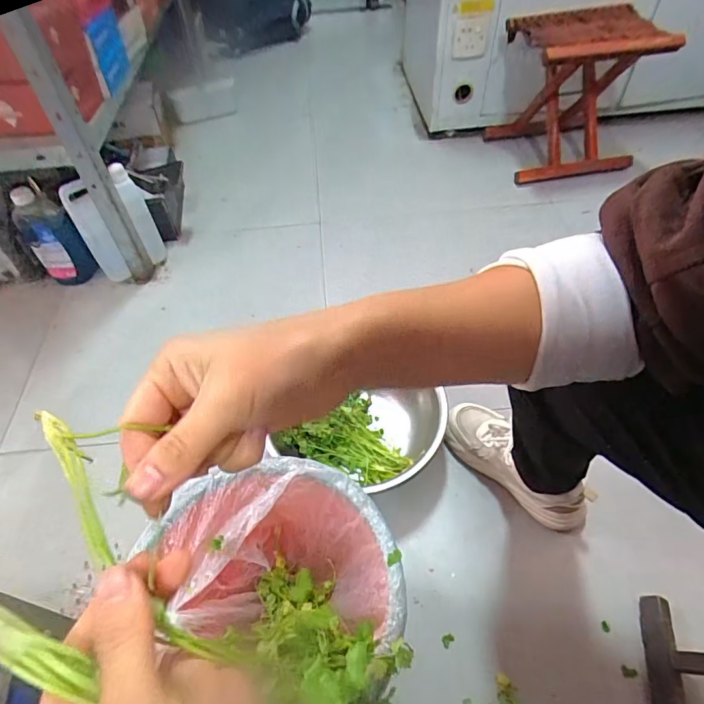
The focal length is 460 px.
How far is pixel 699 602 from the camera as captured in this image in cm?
58.7

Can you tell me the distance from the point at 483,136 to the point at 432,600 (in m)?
1.300

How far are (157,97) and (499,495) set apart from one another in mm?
1485

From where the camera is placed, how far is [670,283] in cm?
22.7

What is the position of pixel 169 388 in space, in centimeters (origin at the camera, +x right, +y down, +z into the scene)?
(-8.2, 1.7, 20.4)

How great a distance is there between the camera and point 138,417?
0.199m

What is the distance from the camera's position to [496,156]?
140.3cm

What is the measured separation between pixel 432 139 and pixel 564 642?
128.4 centimetres

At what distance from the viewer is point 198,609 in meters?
0.422

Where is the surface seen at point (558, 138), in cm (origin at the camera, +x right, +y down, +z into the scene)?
(60.0, -61.9, 139.3)

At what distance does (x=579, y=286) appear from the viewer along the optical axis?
0.833ft

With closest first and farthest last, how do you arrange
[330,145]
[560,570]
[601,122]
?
1. [560,570]
2. [330,145]
3. [601,122]

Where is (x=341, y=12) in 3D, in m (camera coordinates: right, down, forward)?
(-0.047, -1.461, 2.087)

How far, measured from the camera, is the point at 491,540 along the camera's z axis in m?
0.662

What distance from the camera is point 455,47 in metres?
1.291

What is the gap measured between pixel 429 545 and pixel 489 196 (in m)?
0.885

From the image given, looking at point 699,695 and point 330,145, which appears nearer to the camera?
point 699,695

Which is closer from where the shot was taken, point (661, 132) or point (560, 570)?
point (560, 570)

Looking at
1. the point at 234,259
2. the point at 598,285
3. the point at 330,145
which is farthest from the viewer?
the point at 330,145

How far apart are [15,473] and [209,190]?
3.316 ft

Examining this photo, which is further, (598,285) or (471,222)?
(471,222)

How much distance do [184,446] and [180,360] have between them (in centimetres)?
4.0

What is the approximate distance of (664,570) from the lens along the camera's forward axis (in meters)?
0.617
